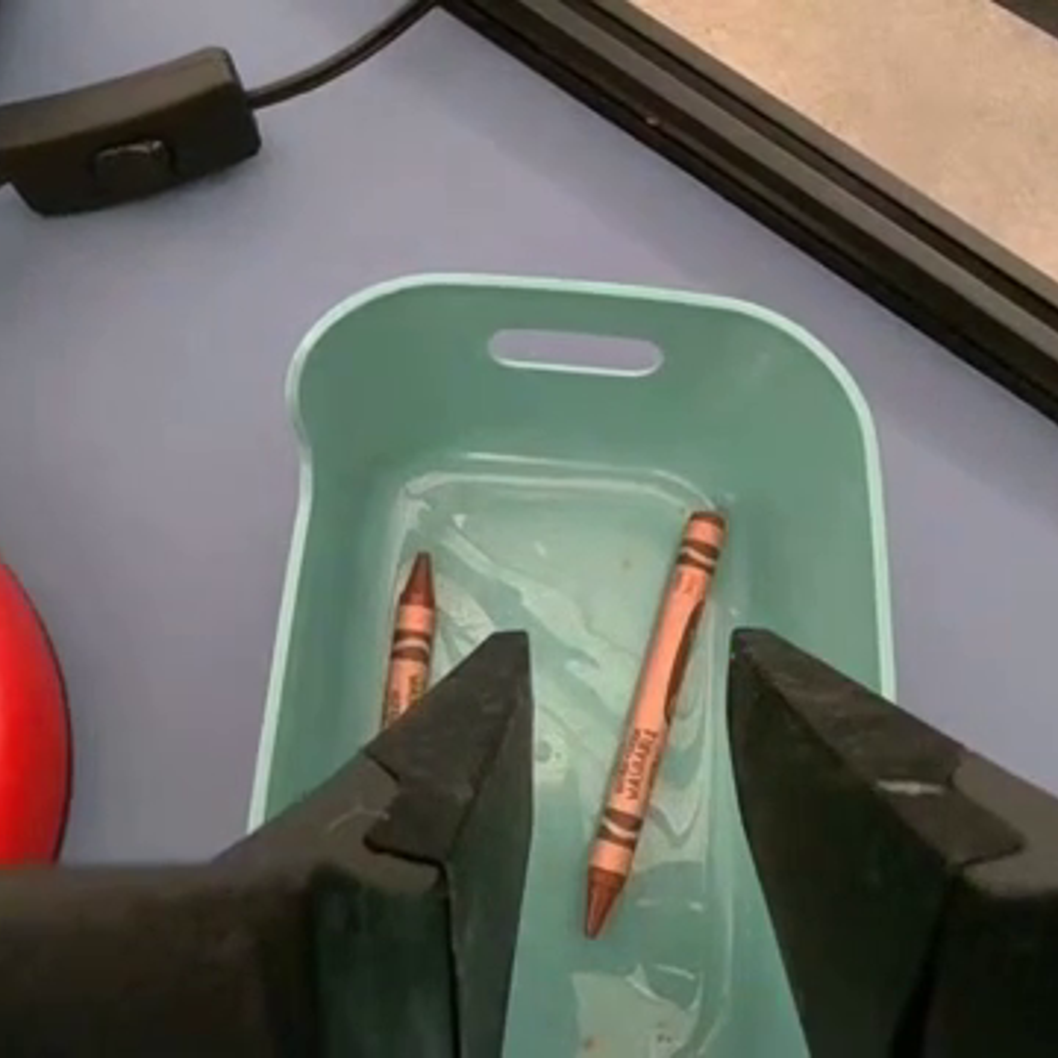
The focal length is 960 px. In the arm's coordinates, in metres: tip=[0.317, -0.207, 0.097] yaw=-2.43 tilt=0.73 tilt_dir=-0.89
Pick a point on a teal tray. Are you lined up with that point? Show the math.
Teal tray: pixel (586, 365)
Going straight down, the gripper lands at: (582, 788)
Error right in the picture ≈ 0.000 m
Error up in the picture ≈ 0.083 m
Picture right, in the arm's axes = (cos(yaw), sin(yaw)) = (cos(-2.43), sin(-2.43)) = (-0.757, -0.653)
Picture up, in the arm's axes = (-sin(yaw), cos(yaw)) = (0.653, -0.757)
Move = error right × picture right + error up × picture up = 0.000 × (-0.757, -0.653) + 0.083 × (0.653, -0.757) = (0.054, -0.063) m
New position = tip + move = (0.317, -0.207) + (0.054, -0.063) = (0.371, -0.270) m
Distance to move = √(0.054² + (-0.063)²) = 0.083 m
Lined up (within 0.02 m)? 0.083 ≥ 0.02, so no
